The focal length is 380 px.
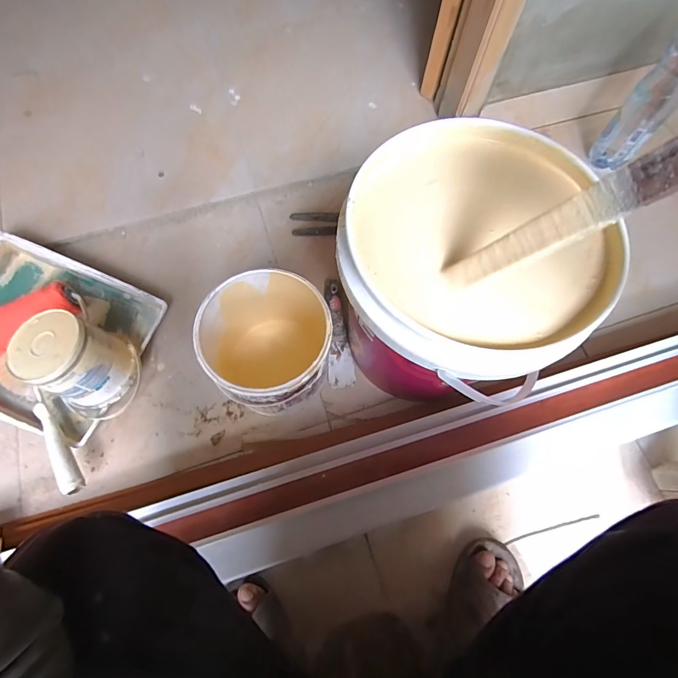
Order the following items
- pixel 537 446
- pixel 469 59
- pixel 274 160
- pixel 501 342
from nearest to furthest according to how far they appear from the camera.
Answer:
pixel 501 342
pixel 537 446
pixel 469 59
pixel 274 160

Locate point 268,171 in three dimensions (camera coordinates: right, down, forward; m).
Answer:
(-0.150, -0.357, 0.807)

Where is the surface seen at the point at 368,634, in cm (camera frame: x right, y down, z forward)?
(4.2, 42.2, 54.0)

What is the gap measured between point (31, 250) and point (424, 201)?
679 mm

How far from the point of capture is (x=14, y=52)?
908mm

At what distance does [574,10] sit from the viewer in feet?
2.160

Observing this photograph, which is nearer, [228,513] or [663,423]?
[228,513]

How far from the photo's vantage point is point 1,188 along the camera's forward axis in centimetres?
74.1

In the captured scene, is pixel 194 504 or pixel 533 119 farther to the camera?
pixel 533 119

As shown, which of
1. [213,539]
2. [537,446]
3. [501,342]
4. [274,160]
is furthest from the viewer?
[274,160]

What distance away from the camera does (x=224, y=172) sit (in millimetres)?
800

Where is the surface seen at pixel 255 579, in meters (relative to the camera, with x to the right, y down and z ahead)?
(-0.119, 0.344, 0.540)

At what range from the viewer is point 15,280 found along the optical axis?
70.0 centimetres

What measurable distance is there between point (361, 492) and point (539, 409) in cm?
29.4

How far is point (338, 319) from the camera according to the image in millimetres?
675

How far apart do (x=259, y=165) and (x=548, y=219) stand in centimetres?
67.8

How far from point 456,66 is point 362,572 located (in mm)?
932

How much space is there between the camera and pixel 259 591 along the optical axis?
1.750ft

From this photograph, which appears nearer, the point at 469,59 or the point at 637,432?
the point at 637,432

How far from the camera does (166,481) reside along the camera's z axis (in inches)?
23.72

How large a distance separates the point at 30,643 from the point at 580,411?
654mm

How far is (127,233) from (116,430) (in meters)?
0.385

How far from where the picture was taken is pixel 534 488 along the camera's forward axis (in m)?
0.594
